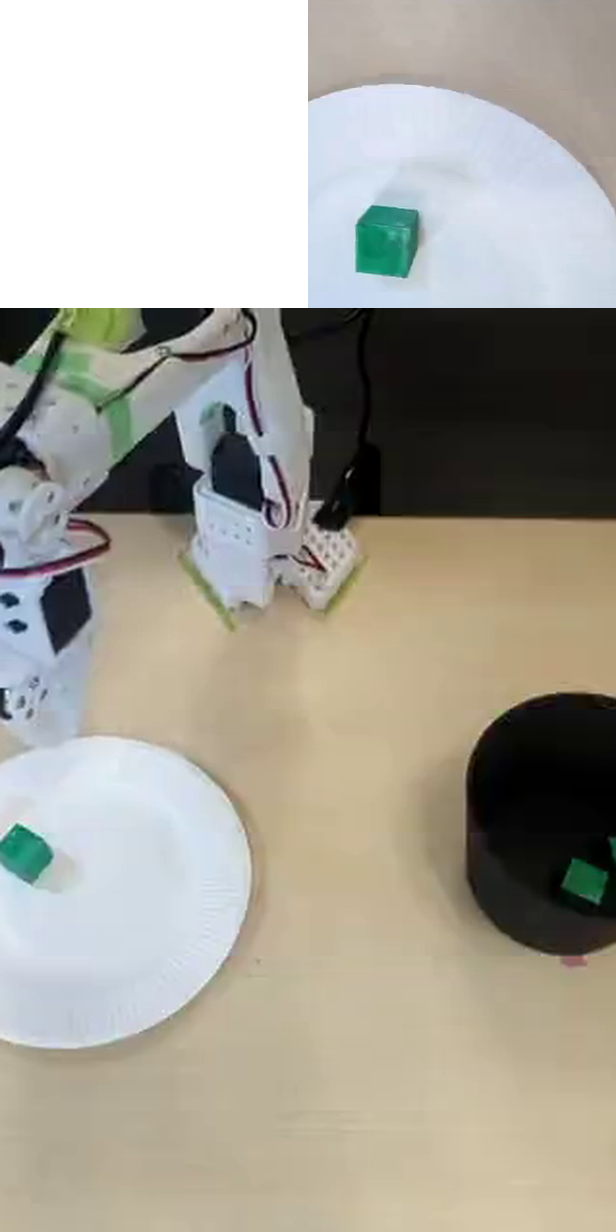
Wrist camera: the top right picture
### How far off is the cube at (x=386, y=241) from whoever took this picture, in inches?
Around 5.3 in.

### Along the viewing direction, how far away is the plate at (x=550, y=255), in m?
Around 0.163 m.

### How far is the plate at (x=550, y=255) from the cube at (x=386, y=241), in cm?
Around 7.2 cm.

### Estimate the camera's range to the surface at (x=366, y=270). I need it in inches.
Around 5.3 in.

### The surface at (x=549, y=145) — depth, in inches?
Around 5.8 in.

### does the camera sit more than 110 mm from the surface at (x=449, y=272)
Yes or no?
Yes.

